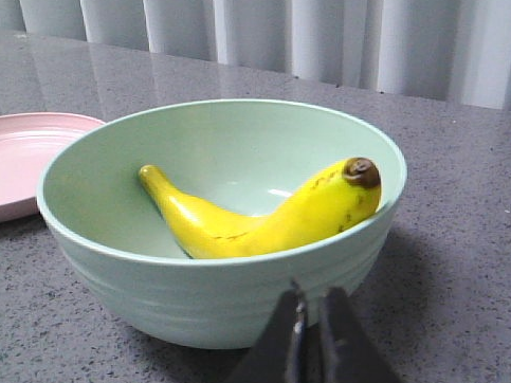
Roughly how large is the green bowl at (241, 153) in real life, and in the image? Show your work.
Actual size: about 15.4 cm
Opposite edges: (48, 223), (390, 223)
Size in the image = 390 - 48 = 342 px
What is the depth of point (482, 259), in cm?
36.6
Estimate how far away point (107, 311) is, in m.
0.313
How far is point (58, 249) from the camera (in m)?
0.370
